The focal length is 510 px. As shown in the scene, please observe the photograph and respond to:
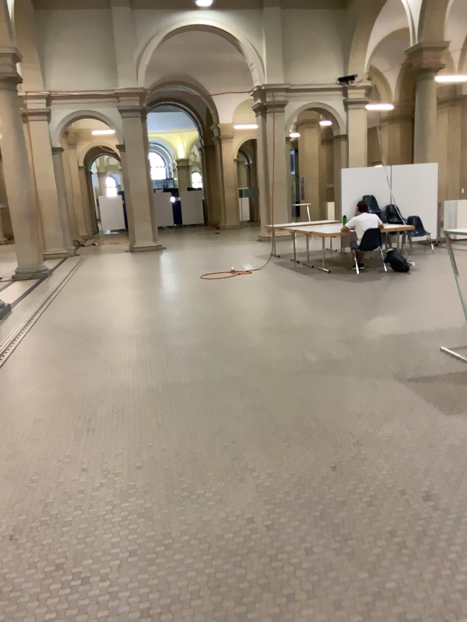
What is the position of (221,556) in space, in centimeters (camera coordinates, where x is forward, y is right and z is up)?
(220, -5, -109)

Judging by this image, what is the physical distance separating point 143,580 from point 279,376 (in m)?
2.36

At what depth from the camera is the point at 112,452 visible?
3.16m

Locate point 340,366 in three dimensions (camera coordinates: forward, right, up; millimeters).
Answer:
(4391, 928, -539)

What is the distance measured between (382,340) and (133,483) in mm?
3020

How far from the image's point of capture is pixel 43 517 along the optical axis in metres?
2.55

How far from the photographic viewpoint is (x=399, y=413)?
343 cm

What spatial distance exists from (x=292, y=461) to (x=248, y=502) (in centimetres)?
46

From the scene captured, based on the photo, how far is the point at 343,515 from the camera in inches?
94.8

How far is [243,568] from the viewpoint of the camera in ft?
6.96

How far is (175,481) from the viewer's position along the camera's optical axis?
2.80 meters

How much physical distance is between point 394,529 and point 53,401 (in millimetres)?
2799

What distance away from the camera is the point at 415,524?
2.30m

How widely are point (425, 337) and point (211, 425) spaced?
2540 millimetres

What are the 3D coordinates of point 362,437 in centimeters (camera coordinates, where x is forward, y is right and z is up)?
(314, 80, -82)

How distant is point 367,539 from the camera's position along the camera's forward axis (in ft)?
7.33

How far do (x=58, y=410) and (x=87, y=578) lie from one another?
1915mm

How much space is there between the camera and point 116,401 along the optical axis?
3971mm
